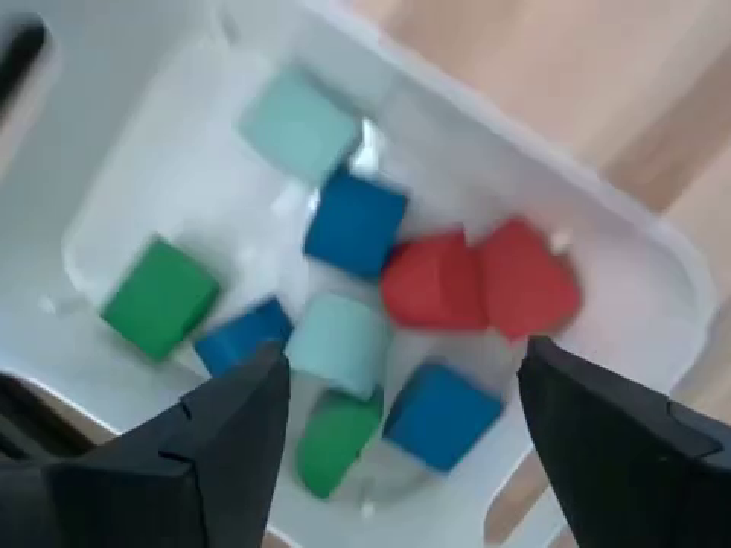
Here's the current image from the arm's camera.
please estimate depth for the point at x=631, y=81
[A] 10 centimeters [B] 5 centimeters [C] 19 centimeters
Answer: [C]
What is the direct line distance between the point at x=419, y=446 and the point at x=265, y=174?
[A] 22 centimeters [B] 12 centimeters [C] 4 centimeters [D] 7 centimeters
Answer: [B]
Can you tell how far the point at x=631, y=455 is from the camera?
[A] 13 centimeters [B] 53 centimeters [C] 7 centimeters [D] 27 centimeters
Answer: [C]
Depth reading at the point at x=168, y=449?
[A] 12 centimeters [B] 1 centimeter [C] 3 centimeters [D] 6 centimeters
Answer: [D]
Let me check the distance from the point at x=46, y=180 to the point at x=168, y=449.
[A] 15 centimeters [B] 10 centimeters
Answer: [A]
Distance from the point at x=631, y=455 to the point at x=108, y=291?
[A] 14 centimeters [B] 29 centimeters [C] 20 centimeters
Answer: [C]
